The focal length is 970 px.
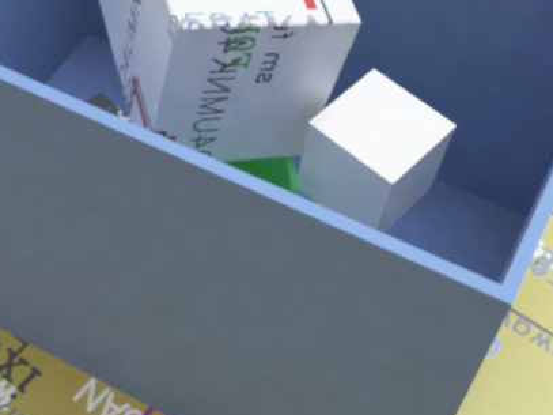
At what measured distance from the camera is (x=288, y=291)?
31.6 centimetres

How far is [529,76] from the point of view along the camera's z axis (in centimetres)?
46.6

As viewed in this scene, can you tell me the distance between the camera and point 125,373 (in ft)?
1.488

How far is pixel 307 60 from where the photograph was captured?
353 mm

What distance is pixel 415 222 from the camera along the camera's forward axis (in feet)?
1.767

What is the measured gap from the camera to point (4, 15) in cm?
51.6

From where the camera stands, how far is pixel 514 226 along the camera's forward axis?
0.540 m

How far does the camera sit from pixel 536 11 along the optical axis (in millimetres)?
436
